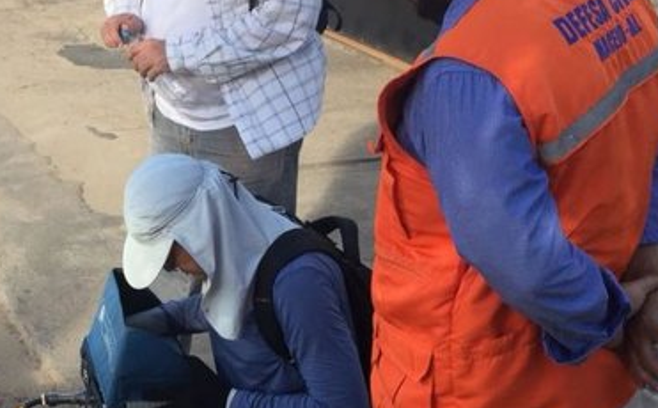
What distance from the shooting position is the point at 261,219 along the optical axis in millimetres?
2644

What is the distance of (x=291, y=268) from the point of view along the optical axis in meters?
2.48

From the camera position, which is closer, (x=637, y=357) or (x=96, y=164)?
(x=637, y=357)

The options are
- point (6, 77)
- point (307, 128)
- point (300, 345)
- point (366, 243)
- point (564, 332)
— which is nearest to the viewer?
point (564, 332)

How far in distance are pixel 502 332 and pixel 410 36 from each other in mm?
5783

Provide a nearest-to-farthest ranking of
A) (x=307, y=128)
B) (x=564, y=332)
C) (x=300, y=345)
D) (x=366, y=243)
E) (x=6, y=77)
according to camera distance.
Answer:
1. (x=564, y=332)
2. (x=300, y=345)
3. (x=307, y=128)
4. (x=366, y=243)
5. (x=6, y=77)

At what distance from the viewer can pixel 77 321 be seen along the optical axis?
4.16m

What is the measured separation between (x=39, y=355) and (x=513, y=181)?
2685 millimetres

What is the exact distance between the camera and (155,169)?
8.38ft

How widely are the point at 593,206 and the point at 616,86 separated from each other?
0.58 feet

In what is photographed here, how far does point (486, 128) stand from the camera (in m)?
1.64

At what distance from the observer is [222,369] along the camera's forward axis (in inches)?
107

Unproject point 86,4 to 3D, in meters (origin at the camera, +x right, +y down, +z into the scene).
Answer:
(-1.86, -1.53, 9.05)

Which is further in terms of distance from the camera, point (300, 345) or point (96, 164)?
point (96, 164)

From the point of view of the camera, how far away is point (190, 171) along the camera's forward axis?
8.40ft

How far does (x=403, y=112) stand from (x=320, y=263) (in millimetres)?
795

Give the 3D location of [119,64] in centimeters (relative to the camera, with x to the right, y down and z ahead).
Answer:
(-131, -87, 742)

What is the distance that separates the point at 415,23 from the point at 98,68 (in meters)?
1.95

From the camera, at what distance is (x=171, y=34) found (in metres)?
3.27

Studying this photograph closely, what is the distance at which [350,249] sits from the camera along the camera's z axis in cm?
267

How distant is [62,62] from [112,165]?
1.98 meters

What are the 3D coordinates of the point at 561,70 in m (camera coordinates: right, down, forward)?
(0.32, -0.18, 1.68)

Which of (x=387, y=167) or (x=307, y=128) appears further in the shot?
(x=307, y=128)
